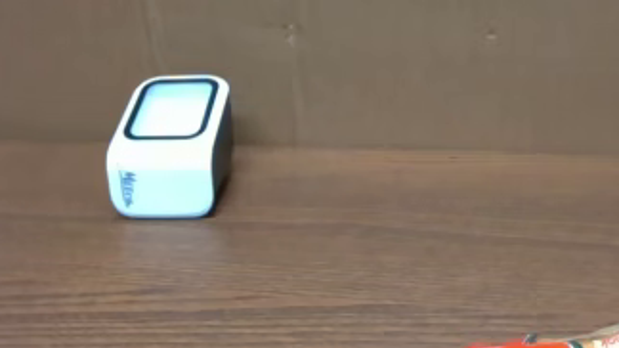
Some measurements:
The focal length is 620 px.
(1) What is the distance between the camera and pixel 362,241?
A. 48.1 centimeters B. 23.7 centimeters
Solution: A. 48.1 centimeters
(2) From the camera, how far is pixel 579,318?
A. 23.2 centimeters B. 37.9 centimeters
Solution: B. 37.9 centimeters
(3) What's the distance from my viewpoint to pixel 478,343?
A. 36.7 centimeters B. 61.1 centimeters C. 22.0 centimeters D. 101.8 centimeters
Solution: A. 36.7 centimeters
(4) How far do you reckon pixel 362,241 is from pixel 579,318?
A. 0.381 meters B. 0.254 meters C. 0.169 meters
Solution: C. 0.169 meters
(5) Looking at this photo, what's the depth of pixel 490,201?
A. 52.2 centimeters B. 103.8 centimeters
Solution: A. 52.2 centimeters
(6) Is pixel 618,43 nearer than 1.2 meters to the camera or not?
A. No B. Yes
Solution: B. Yes
